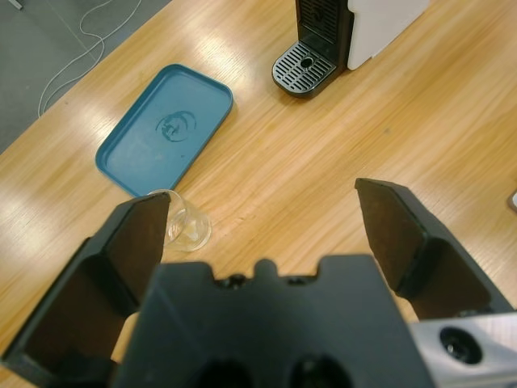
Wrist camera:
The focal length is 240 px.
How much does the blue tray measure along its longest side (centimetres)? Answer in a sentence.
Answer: The longest side of the blue tray is approximately 24.0 cm.
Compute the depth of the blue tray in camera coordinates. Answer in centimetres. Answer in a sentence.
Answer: The blue tray sits 41.7 cm from the camera.
